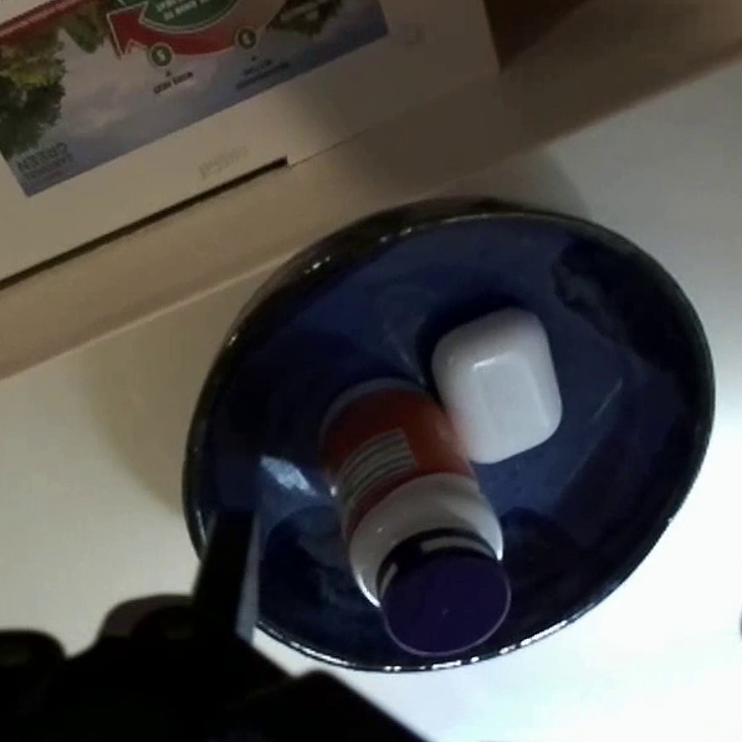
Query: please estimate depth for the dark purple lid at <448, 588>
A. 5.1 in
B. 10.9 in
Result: B.
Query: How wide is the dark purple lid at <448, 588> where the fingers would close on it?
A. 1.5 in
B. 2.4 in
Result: A.
